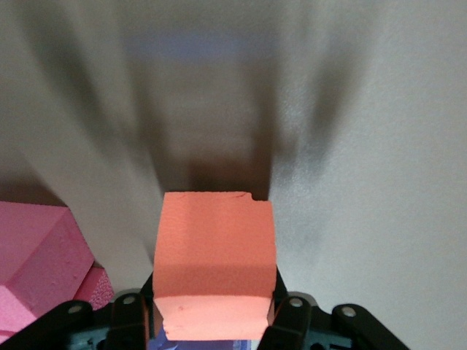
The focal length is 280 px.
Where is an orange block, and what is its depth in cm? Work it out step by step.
Pixel: (214, 278)
Edges: (154, 266), (275, 266)
Size in pixels = 275 - 154 = 121 px
Real size ≈ 5.7 cm
Distance from the camera = focal length × real size / size in pixels = 280 × 5.7 / 121 = 13.2 cm
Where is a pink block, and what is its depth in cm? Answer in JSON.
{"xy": [46, 255], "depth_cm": 17.6}
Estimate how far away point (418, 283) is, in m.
0.21
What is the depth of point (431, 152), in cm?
14.0
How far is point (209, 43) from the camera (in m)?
0.12
